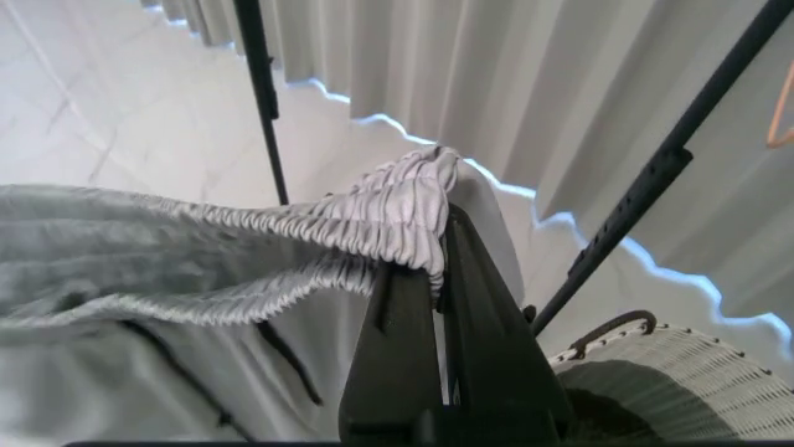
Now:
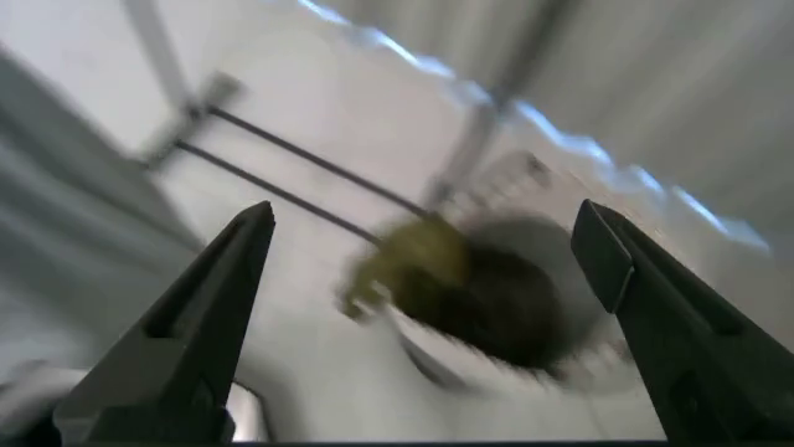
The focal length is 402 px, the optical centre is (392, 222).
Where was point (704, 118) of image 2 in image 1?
out of view
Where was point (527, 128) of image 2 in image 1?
[633, 269]
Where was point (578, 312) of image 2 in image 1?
out of view
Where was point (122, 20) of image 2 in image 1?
[262, 149]
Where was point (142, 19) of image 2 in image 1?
[278, 149]
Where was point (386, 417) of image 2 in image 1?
out of view
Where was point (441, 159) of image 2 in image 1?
[538, 295]
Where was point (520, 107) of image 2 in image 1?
[624, 246]
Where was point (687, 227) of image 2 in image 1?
out of view
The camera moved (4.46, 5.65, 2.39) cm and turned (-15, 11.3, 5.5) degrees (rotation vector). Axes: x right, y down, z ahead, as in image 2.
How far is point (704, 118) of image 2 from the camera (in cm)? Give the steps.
Match in image 1: out of view, so can't triangulate
Estimated depth ~ 108.8 cm
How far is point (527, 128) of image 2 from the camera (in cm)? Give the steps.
Match in image 1: (633, 269)
Lens distortion: small
Without the rotation = (633, 269) rotated by (15, -11.3, -5.5) degrees = (535, 146)
Parallax in y = 146 - 128 = 18 px
Pixels from centre = 146 - 222 = -76 px
Depth = (focal length * move down - pixels from centre * move ahead) / parallax = (402 * 5.65 - (-76) * 2.39) / 18 = (2271.3 - (-181.64)) / 18 = 2452.94 / 18 = 136.3 cm
